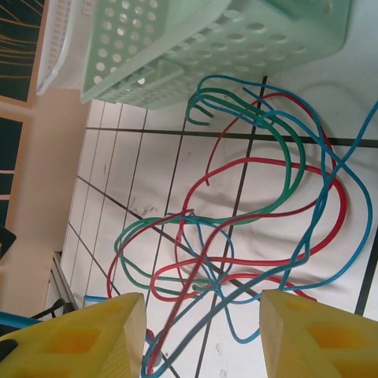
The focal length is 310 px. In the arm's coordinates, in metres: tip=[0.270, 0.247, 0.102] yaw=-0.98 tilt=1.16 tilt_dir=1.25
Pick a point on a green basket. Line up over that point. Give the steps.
Green basket: pixel (204, 39)
Spot straight below the gripper: (363, 302)
Error right in the image: about -0.019 m
Error up in the image: about 0.131 m
Image right, in the arm's axes = (cos(yaw), sin(yaw)) = (cos(-0.98), sin(-0.98)) = (0.557, -0.830)
Image up, in the arm's axes = (-sin(yaw), cos(yaw)) = (0.830, 0.557)
Move = error right * image right + error up * image up = -0.019 * (0.557, -0.830) + 0.131 * (0.830, 0.557) = (0.098, 0.089) m
New position = tip + move = (0.270, 0.247) + (0.098, 0.089) = (0.368, 0.336) m
Distance to move = sqrt(0.098^2 + 0.089^2) = 0.132 m
Lined up to begin with (within 0.02 m)? 0.132 >= 0.02, so no
